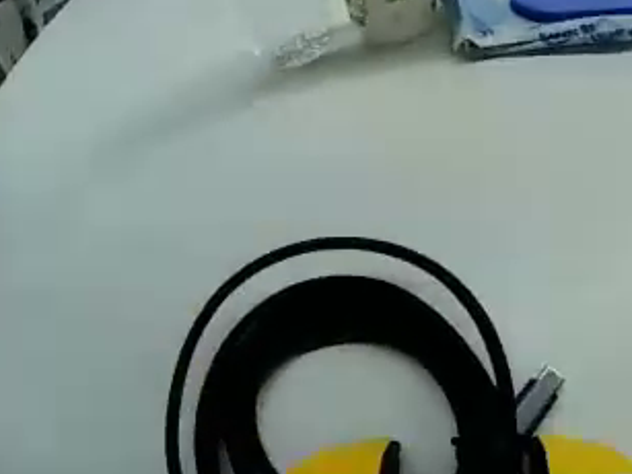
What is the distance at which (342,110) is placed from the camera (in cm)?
21.6

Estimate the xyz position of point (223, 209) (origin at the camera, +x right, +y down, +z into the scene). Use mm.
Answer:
(-44, -13, 200)

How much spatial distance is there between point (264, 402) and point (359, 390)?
0.034 m

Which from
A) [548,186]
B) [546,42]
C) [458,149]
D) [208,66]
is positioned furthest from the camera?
[208,66]

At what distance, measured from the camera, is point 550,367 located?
0.114 meters

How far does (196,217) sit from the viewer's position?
0.664 ft

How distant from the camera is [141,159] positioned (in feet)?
0.809

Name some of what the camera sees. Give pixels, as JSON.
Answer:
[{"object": "coiled black cable", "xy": [330, 402]}]

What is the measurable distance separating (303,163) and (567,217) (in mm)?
118

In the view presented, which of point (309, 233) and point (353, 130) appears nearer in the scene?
point (309, 233)

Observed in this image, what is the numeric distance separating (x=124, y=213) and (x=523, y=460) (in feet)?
0.711

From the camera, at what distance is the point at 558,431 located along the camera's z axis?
0.106 m

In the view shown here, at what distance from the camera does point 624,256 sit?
0.129 meters

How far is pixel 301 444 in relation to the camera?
13.0cm

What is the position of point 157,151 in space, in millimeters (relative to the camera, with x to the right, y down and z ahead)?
(-98, -49, 245)

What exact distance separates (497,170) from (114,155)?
0.231 metres

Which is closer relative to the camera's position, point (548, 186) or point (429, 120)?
point (548, 186)

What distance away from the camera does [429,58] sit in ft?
0.737
